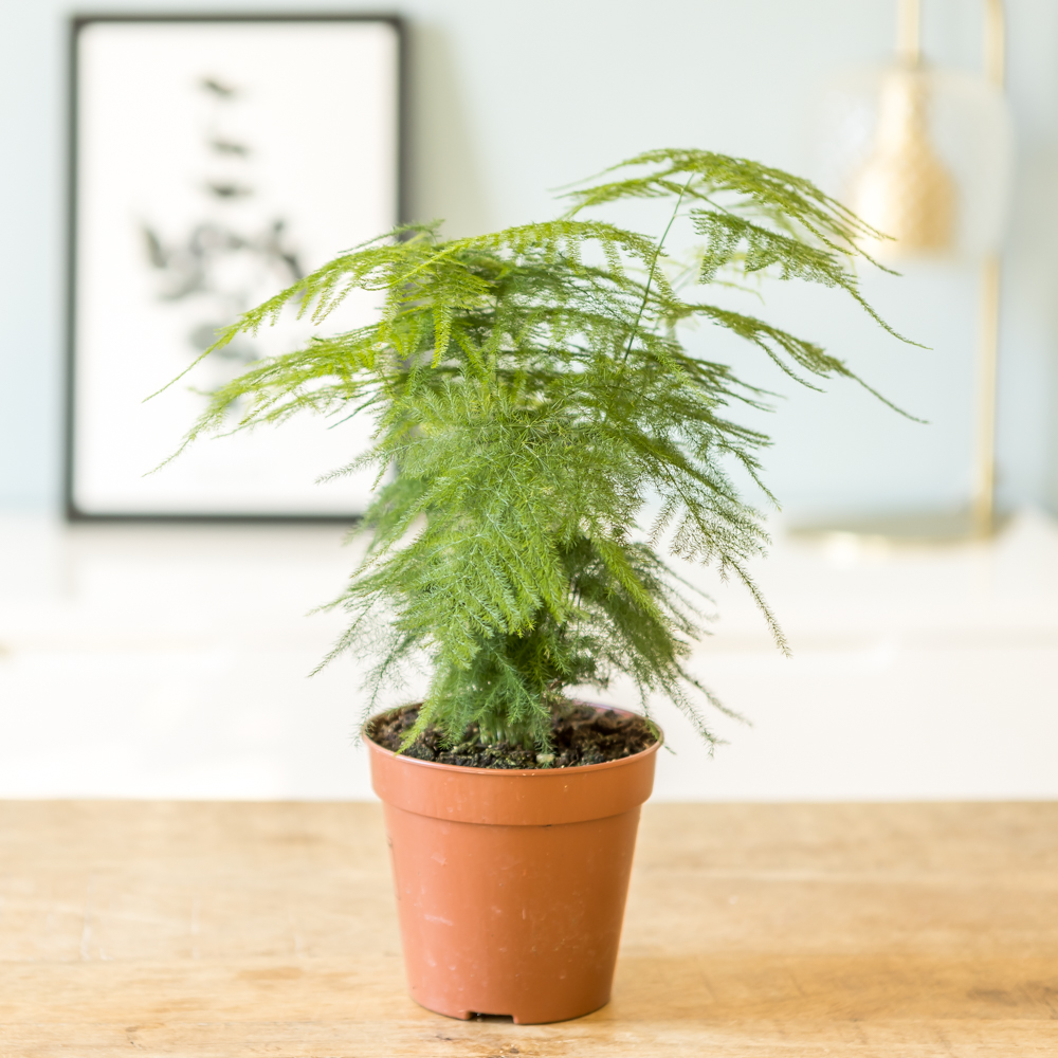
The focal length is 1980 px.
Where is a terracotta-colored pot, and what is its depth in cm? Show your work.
Location: (510, 881)
Edges: (504, 770), (520, 1021)
Apparent span = √((520 - 504)² + (1021 - 770)²) = 252 px
Physical span ≈ 10.3 cm
Distance = focal length × physical span / apparent span = 1980 × 10.3 / 252 = 80.9 cm
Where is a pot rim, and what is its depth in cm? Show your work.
Location: (516, 770)
Edges: (368, 749), (660, 747)
Apparent span = √((660 - 368)² + (749 - 747)²) = 292 px
Physical span ≈ 11.8 cm
Distance = focal length × physical span / apparent span = 1980 × 11.8 / 292 = 80.0 cm
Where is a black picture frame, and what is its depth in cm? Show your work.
Location: (71, 257)
Edges: (122, 520), (249, 16)
Apparent span = √((249 - 122)² + (520 - 16)²) = 520 px
Physical span ≈ 43.6 cm
Distance = focal length × physical span / apparent span = 1980 × 43.6 / 520 = 166.0 cm
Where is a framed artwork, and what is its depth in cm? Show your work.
Location: (218, 244)
Edges: (171, 515), (256, 20)
Apparent span = √((256 - 171)² + (515 - 20)²) = 502 px
Physical span ≈ 42.2 cm
Distance = focal length × physical span / apparent span = 1980 × 42.2 / 502 = 166.4 cm
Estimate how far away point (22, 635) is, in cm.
137.6
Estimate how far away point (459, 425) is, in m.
0.798
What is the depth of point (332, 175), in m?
1.659
